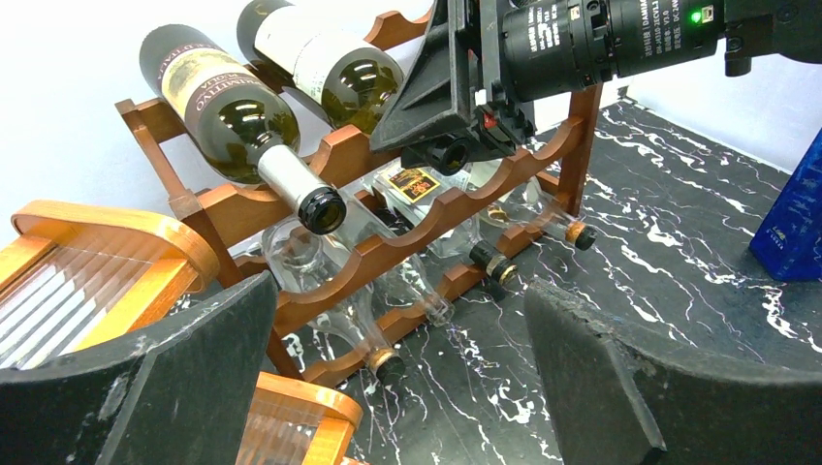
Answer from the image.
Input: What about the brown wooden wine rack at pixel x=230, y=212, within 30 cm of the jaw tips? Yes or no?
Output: yes
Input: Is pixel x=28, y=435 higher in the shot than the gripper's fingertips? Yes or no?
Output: no
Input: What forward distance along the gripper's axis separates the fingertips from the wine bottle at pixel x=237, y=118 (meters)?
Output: 0.166 m
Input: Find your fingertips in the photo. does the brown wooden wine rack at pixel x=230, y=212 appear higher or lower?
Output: higher
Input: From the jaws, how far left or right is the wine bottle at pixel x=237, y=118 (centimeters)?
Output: 11.2 cm to the left
